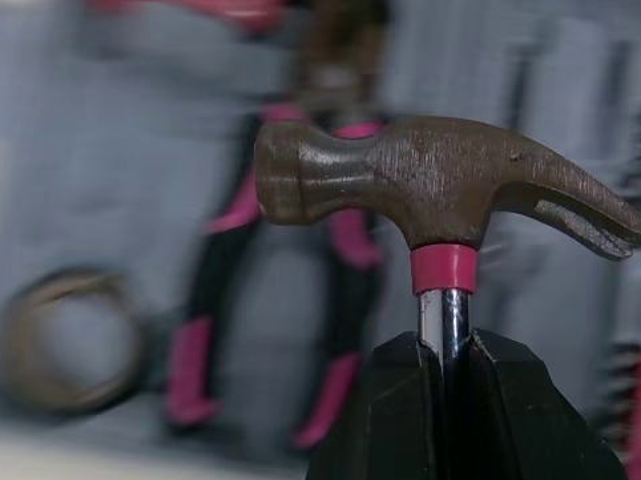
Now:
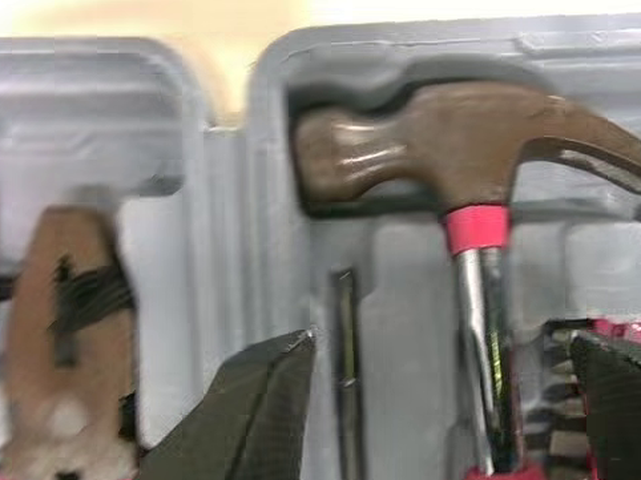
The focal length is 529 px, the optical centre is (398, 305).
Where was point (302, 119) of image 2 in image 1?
out of view
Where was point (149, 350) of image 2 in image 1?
[392, 51]
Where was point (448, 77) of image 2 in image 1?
out of view
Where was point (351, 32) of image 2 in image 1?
out of view
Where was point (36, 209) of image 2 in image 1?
out of view
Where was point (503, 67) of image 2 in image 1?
out of view
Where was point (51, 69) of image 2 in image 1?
out of view
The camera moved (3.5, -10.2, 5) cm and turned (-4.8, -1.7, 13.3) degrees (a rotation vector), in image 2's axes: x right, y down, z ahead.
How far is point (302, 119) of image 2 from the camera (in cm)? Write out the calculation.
In image 1: out of view, so can't triangulate
Depth by eye ~ 11.2 cm
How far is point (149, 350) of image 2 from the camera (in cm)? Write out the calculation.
In image 1: (392, 51)
Lens distortion: small
Corrected for the turn = (392, 51) rotated by (4.8, 1.7, -13.3) degrees = (342, 2)
Parallax in y = 2 - 350 = -348 px
Pixels from centre = 2 - 305 = -303 px
Depth = (focal length * move down - pixels from centre * move ahead) / parallax = (529 * (-10.2) - (-303) * 5) / (-348) = (-5395.8 - (-1515)) / (-348) = -3880.8 / (-348) = 11.2 cm
